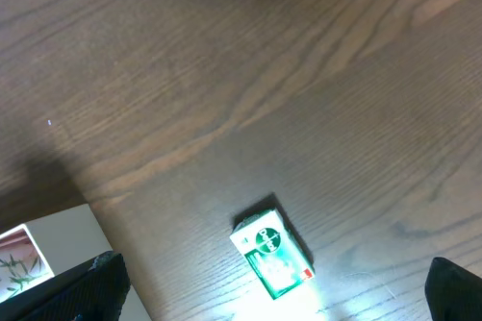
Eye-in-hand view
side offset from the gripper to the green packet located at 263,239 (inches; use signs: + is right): -0.4
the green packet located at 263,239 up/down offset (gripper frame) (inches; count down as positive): 5.3
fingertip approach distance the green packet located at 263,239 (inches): 7.6
